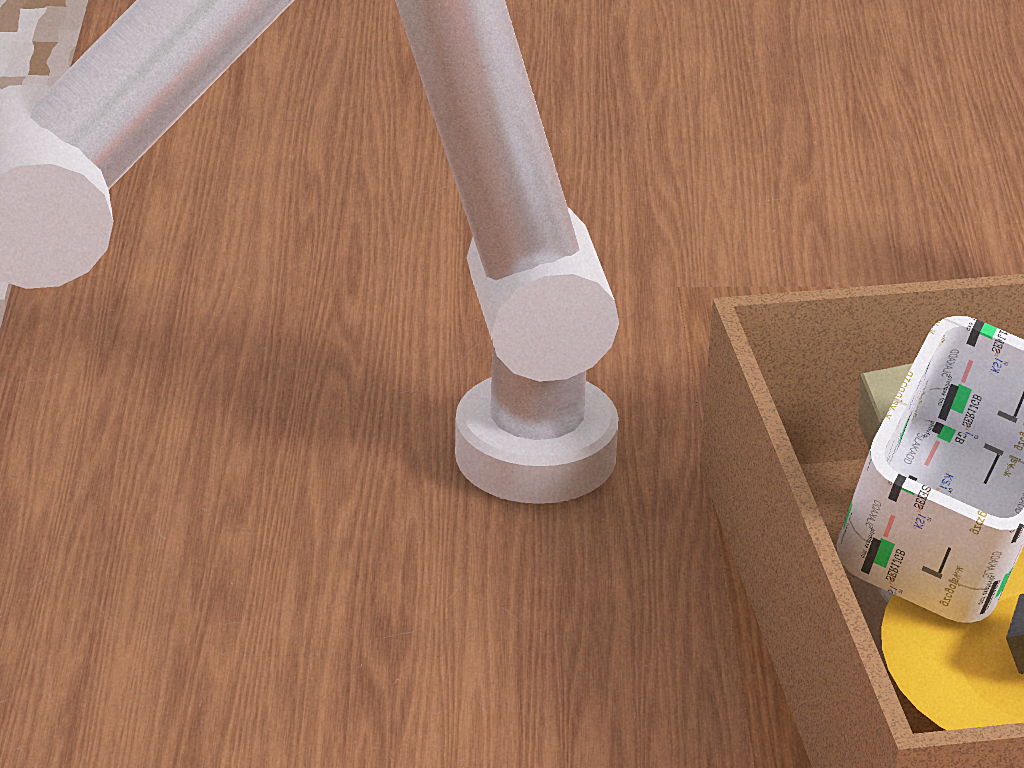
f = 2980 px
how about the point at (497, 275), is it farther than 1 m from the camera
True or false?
True.
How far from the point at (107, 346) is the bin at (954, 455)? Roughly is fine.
Measured point to point, the bin at (954, 455) and the point at (107, 346) are 0.5 m apart.
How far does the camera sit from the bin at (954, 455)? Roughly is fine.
The bin at (954, 455) appears at a camera distance of 1.6 m.
